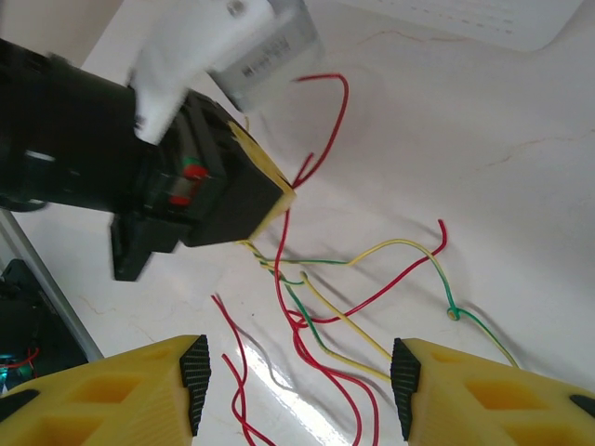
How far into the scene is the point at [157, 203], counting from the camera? Depth: 0.140 m.
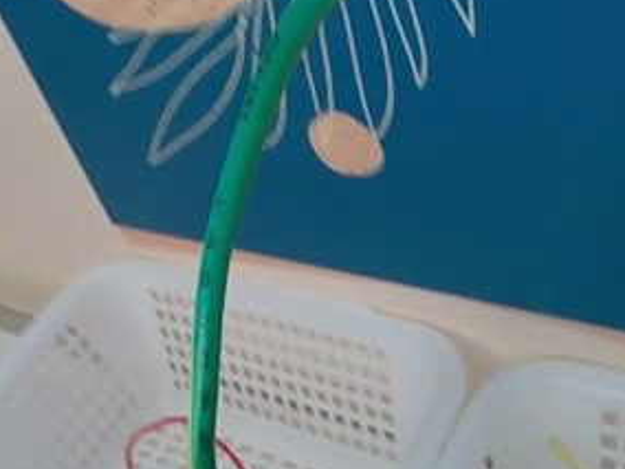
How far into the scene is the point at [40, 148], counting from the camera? Depth: 0.510 m.
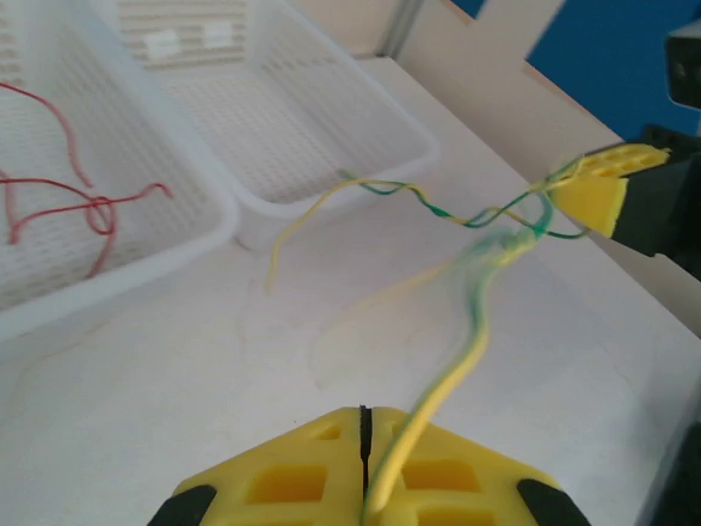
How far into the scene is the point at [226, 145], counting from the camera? Depth: 0.548 m.
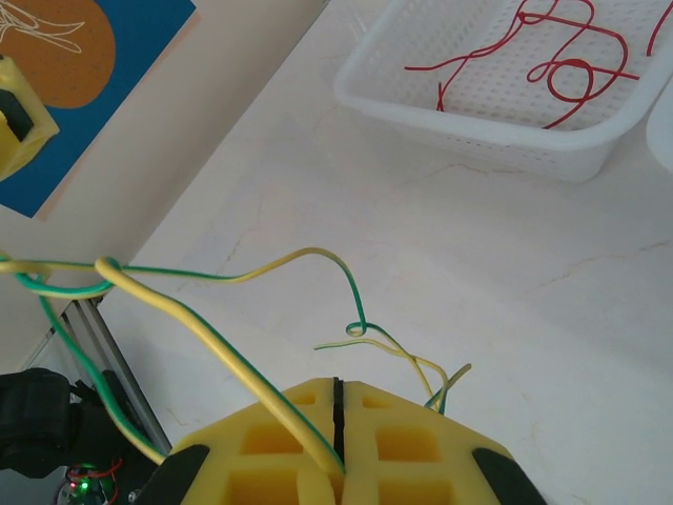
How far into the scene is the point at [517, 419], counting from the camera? Depth: 0.287 m.
